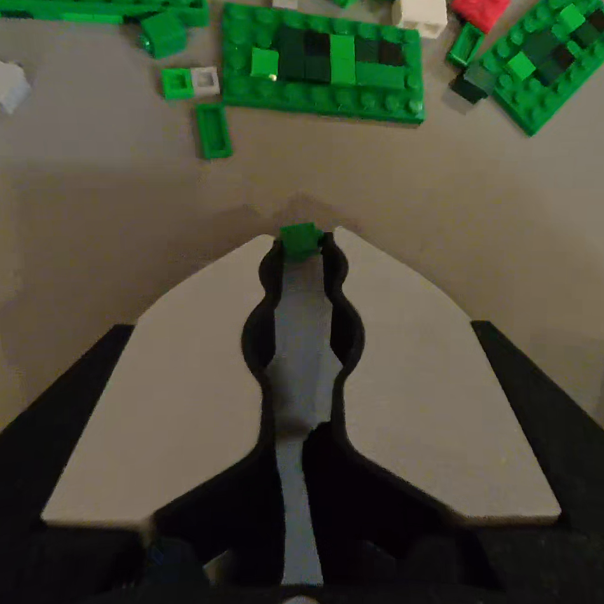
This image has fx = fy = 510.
Comparing how far the small green brick at pixel x=299, y=239 and the spot at x=51, y=428 are from the camera, the farther is the small green brick at pixel x=299, y=239.
Relative to the camera, the grey table at pixel x=558, y=194 sits at a depth of 172 mm.
The estimated depth of the spot at x=93, y=416 from the camera is 78 mm.
